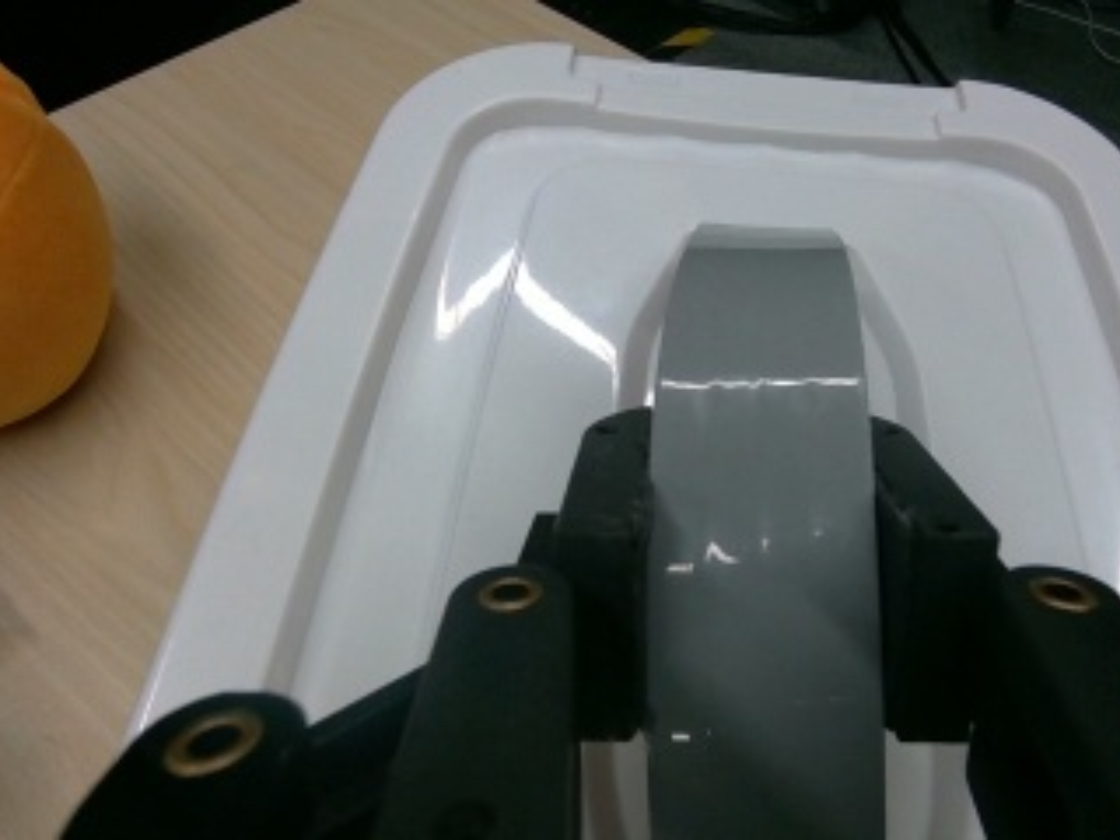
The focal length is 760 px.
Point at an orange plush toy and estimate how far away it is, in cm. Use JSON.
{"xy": [22, 250], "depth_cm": 25.8}
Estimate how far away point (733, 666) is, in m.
0.081
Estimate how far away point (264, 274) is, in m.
0.355
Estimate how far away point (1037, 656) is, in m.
0.063
